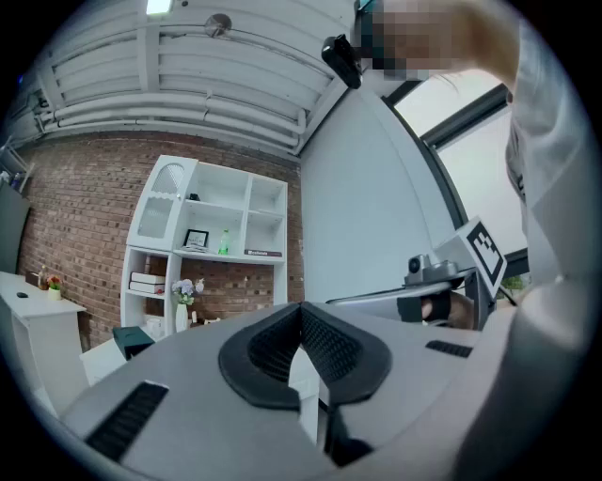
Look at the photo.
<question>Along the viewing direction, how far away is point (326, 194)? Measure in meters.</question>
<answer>~1.202 m.</answer>
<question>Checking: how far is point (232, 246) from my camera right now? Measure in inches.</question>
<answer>~40.5 in.</answer>
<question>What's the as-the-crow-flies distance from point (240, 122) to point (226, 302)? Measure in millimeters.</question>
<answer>~1622 mm.</answer>
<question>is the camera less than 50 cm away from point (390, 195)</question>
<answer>Nope.</answer>
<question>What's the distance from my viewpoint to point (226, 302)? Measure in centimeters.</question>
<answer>~94.6 cm.</answer>
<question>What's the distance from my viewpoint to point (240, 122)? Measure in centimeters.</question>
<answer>~110.6 cm.</answer>
